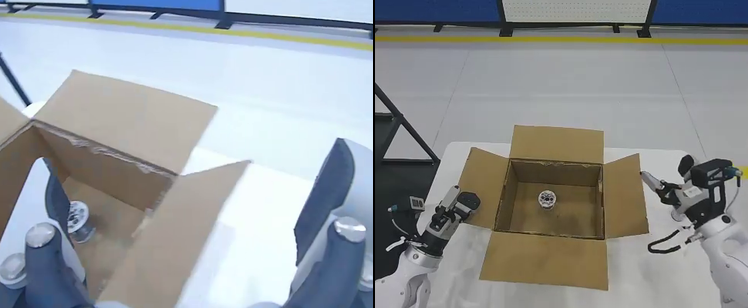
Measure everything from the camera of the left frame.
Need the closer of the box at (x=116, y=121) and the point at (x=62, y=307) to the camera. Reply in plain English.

The point at (x=62, y=307).

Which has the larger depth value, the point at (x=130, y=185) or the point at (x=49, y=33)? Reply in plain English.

The point at (x=49, y=33), I'd say.

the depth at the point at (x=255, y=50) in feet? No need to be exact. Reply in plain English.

Around 7ft.

